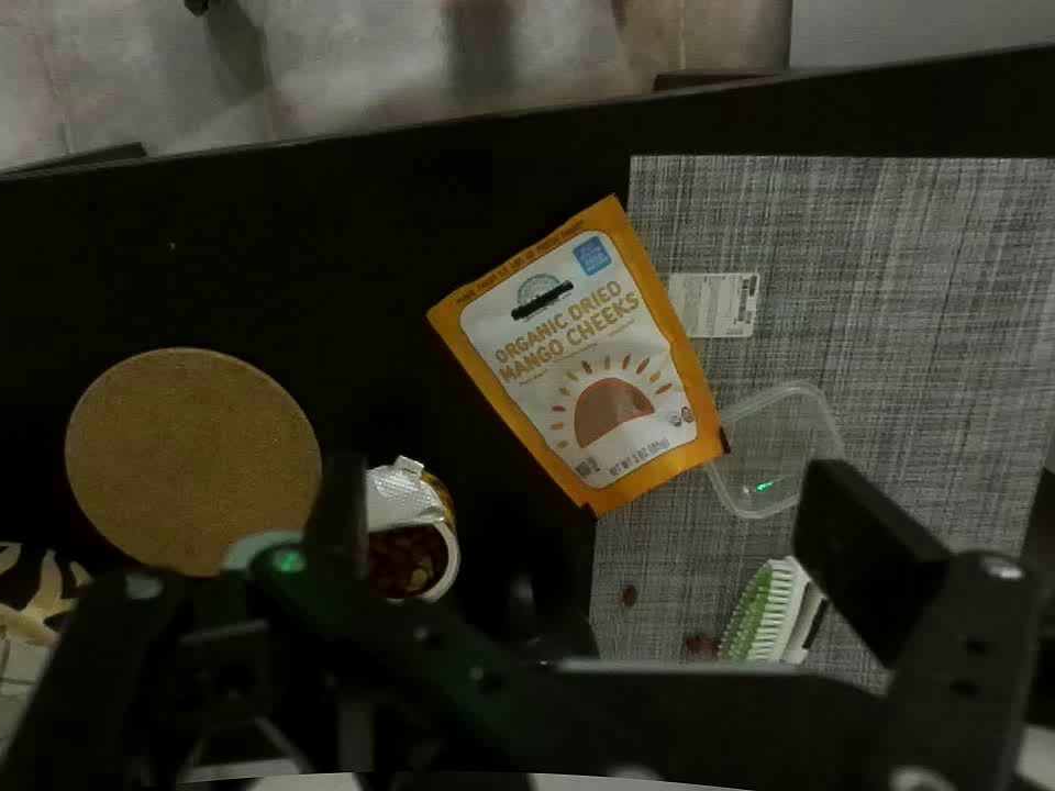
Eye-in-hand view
### Find the distance between the brush at pixel (775, 610) and the camera.
[A] 30.0 cm [B] 60.3 cm [C] 121.1 cm
B

### will need to grip the paper label at pixel (715, 307), how wide is it
[A] 8.1 cm [B] 5.7 cm
B

### 30 cm wide hole, the orange mango bag at pixel (587, 353) pass or not
[A] Yes [B] No
A

### What is the depth value of the paper label at pixel (715, 307)?
[A] 54.7 cm [B] 28.4 cm
A

### distance from camera to the orange mango bag at pixel (587, 353)?
[A] 53.9 cm [B] 25.7 cm [C] 37.2 cm
A

